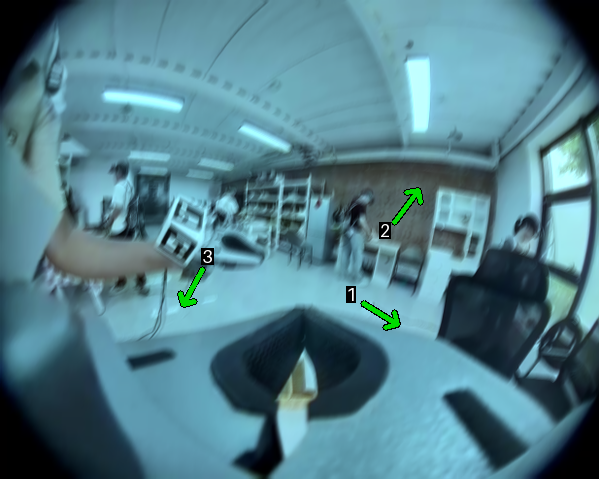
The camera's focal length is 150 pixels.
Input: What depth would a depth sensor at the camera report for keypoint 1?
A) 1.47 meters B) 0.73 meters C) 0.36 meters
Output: A
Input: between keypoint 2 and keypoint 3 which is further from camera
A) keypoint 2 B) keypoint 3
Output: A
